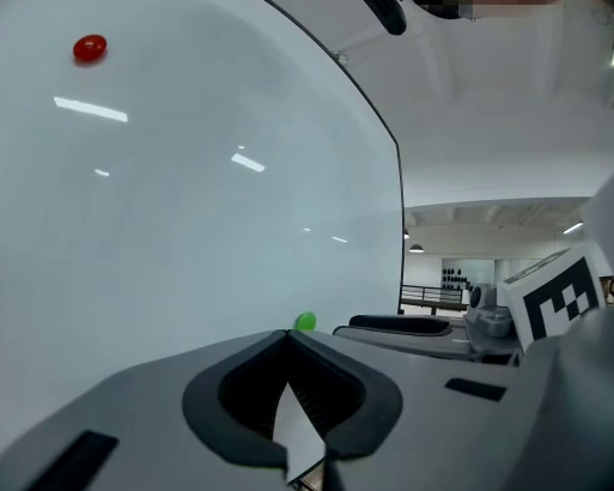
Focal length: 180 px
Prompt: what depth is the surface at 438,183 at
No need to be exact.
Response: Approximately 196 centimeters

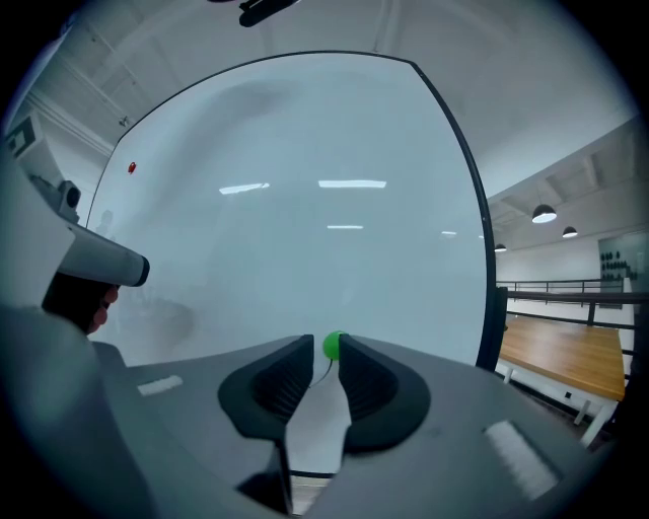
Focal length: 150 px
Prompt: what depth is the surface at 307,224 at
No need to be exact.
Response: Approximately 15 centimeters

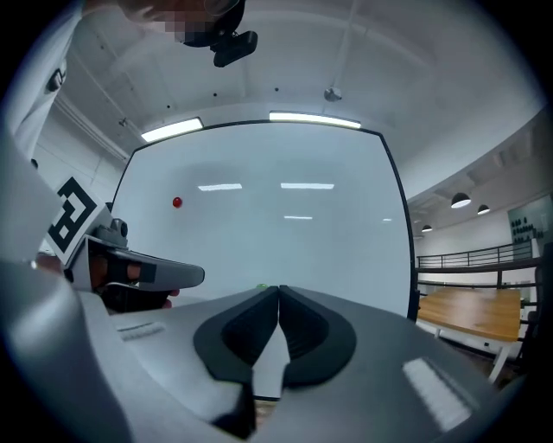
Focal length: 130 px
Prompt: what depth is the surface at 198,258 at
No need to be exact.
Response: Approximately 29 centimeters

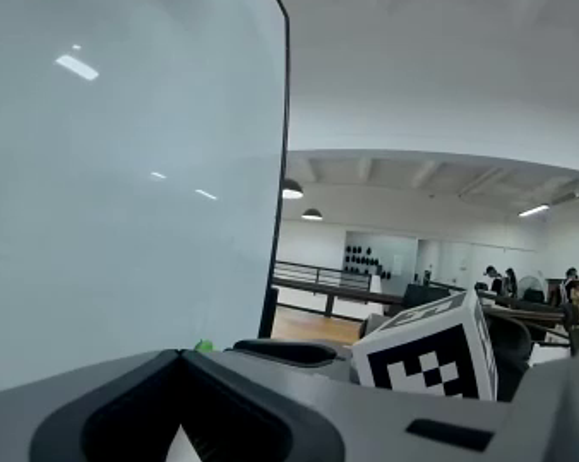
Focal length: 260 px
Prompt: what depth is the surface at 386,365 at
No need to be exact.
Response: Approximately 14 centimeters

